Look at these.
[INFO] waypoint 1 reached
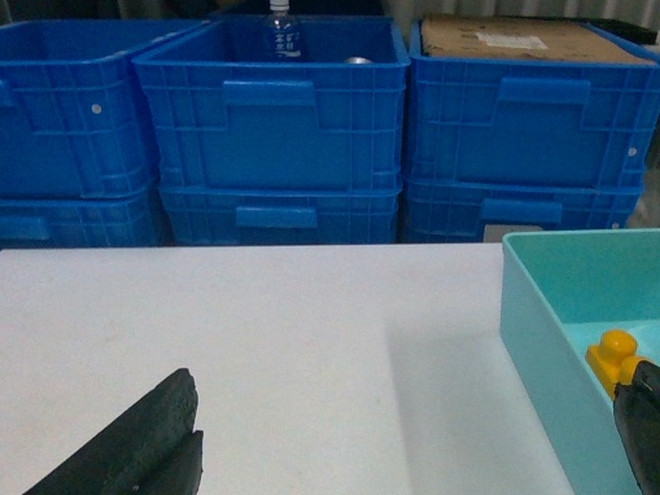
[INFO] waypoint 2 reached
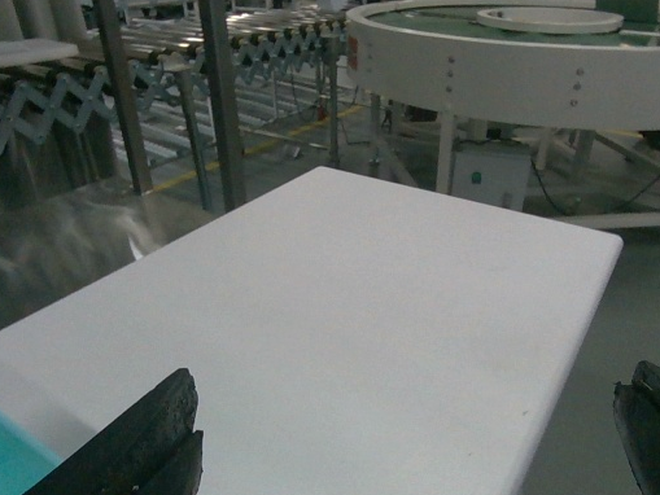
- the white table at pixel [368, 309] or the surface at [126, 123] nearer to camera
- The white table at pixel [368, 309].
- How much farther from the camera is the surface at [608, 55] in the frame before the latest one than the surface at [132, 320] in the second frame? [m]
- 0.139 meters.
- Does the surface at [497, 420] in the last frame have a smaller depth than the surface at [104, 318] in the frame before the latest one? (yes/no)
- Yes.
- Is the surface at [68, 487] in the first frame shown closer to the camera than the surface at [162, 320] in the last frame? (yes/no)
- Yes.
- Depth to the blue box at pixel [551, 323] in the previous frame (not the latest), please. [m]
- About 0.347 meters.
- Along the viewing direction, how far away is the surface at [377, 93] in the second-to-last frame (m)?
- About 0.602 meters.
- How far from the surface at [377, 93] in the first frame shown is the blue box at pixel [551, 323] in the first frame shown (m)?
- About 0.354 meters.
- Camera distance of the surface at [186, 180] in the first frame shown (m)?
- About 0.674 meters.
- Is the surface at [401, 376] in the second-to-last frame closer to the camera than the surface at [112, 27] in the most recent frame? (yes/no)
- Yes.
